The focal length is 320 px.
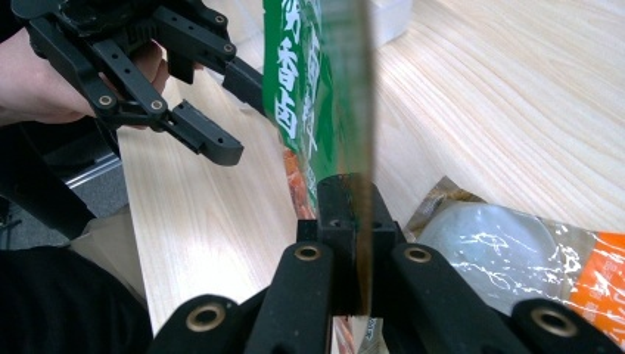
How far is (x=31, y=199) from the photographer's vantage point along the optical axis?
1.553 ft

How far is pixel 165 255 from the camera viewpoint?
0.274 meters

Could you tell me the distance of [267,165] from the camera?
30.3cm

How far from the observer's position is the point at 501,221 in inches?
7.57

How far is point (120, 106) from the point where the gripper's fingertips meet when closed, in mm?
119

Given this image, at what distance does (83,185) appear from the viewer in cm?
119.3

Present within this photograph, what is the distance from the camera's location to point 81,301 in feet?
0.997

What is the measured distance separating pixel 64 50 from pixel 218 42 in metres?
0.078

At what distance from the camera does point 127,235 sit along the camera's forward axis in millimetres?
382

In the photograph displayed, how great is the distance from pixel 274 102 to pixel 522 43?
0.298 metres

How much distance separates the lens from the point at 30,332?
262 millimetres

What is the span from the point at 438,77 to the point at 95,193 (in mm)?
1255

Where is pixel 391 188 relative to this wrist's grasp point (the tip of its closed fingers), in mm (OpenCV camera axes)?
(57, 3, 155)

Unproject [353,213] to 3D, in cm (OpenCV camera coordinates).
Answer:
(1.1, 1.0, 8.5)

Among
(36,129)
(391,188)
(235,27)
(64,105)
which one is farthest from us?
(36,129)

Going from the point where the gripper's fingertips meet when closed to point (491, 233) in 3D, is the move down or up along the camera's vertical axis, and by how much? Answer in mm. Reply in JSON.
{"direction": "down", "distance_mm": 28}

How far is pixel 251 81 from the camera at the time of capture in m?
0.191

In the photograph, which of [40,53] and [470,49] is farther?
[470,49]

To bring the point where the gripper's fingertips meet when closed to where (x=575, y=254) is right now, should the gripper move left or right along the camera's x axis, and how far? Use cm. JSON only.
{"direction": "right", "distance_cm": 13.3}

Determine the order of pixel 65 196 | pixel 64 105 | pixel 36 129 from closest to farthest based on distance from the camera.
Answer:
pixel 64 105, pixel 65 196, pixel 36 129

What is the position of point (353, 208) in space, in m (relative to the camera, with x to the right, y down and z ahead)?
(0.011, 0.009, 0.087)

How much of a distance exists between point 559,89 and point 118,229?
0.490 metres

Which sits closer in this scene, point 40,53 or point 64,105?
point 40,53

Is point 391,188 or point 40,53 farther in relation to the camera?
point 391,188

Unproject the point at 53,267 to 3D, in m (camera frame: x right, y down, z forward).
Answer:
(-0.264, 0.093, 0.325)

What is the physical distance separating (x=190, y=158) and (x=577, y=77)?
1.225 feet
